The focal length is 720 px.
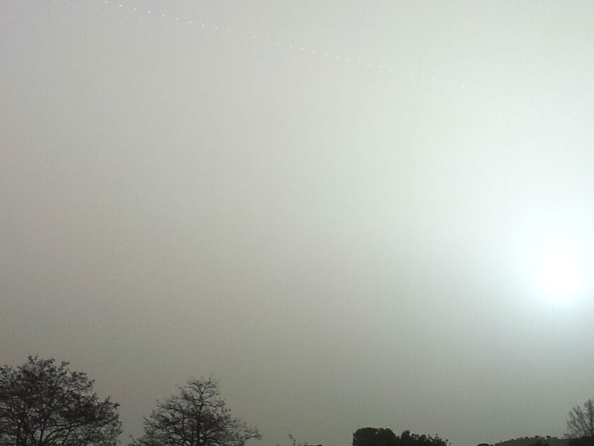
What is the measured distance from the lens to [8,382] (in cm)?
3510

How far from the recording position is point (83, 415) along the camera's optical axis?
119 ft

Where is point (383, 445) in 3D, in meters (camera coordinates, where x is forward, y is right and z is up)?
(49.15, 5.39, -14.66)

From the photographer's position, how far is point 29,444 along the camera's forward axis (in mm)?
34580

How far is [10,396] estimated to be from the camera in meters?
34.6

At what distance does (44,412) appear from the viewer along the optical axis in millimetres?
35356

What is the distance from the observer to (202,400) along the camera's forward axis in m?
47.8

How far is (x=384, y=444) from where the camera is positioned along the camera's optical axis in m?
49.3

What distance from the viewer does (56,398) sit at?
35649 millimetres

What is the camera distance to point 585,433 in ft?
200

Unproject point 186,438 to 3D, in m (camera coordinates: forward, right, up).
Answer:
(47.01, -7.32, -14.18)
